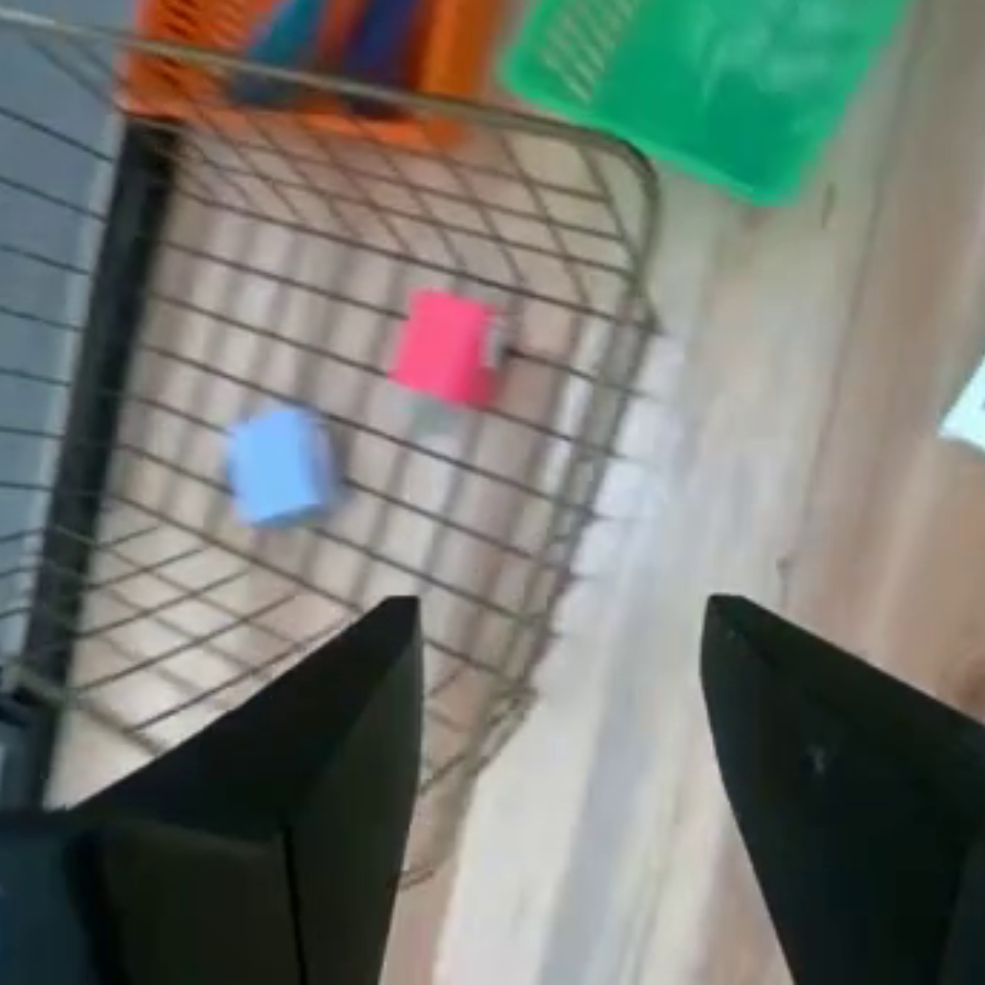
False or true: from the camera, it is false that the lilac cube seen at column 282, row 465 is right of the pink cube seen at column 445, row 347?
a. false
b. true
b
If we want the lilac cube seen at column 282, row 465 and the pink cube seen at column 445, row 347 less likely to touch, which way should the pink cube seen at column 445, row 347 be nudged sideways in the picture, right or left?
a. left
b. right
b
